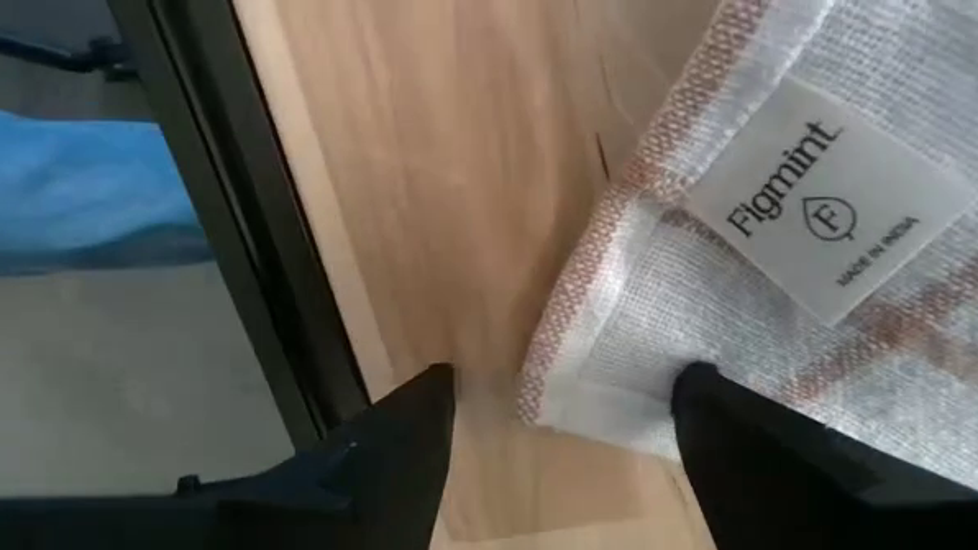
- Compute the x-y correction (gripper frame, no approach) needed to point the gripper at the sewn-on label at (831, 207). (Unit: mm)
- right: 44 mm and up: 38 mm
